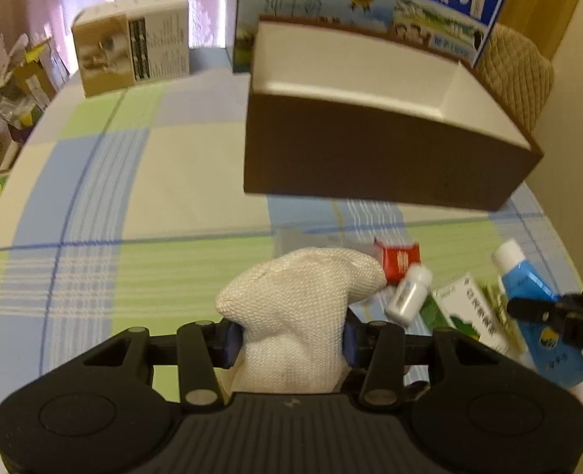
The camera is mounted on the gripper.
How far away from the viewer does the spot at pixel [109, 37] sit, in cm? 31.3 cm
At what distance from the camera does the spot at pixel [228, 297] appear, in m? 0.117 m
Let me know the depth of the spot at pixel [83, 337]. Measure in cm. 20.2 cm
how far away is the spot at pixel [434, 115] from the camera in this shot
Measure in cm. 47.3 cm
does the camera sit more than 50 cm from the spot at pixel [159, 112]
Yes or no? No
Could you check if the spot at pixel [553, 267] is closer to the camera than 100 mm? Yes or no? No
